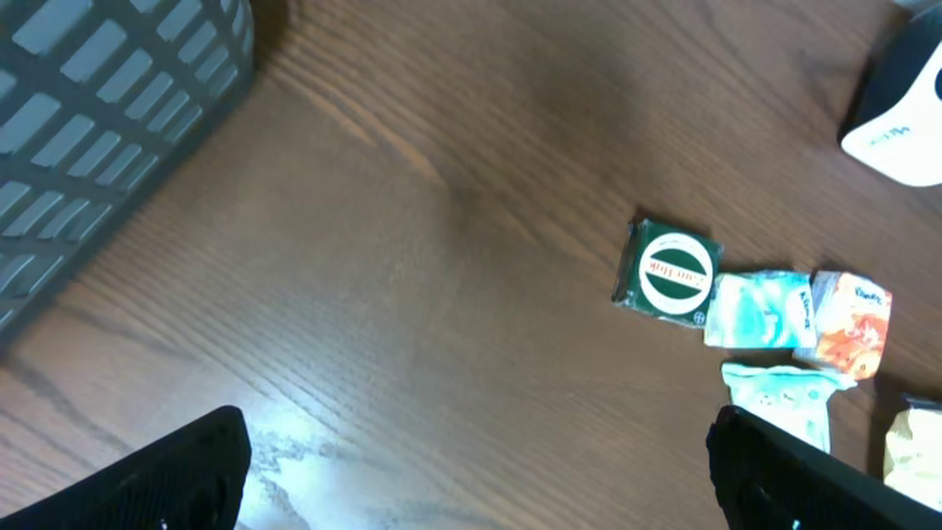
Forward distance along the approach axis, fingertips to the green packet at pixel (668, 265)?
Approx. 8.9 inches.
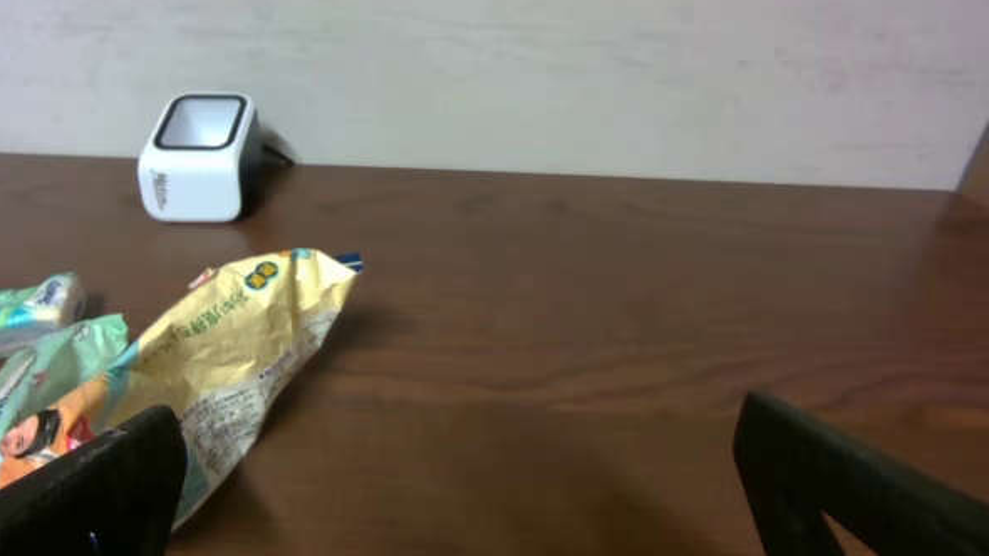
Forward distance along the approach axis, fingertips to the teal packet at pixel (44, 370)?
Approx. 5.9 inches.
